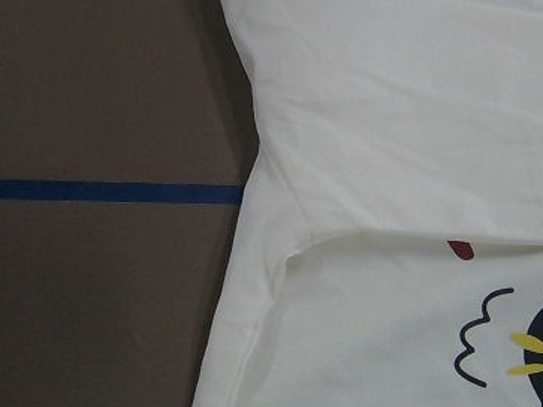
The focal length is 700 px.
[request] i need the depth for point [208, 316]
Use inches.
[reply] Roughly 13.2 inches.
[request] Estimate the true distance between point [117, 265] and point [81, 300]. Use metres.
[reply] Roughly 0.023 metres.
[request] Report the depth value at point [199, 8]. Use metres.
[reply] Roughly 0.388 metres.
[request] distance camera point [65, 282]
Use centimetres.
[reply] Roughly 33.1 centimetres.
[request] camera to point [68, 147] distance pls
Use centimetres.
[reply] Roughly 35.1 centimetres.
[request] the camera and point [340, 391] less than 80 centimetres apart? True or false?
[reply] True.
